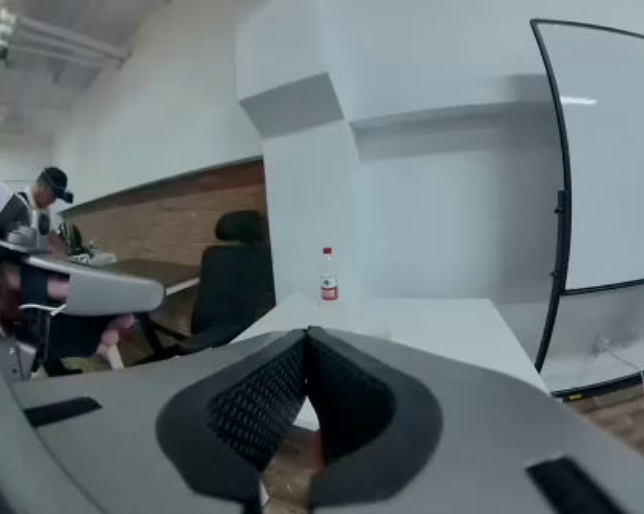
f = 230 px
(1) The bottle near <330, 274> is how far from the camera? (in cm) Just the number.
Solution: 79.7
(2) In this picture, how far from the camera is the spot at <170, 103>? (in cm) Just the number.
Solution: 113.9
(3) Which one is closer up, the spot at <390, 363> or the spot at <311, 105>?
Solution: spot at <390, 363>
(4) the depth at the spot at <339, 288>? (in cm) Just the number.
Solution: 88.9
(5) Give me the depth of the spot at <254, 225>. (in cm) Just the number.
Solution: 116.7
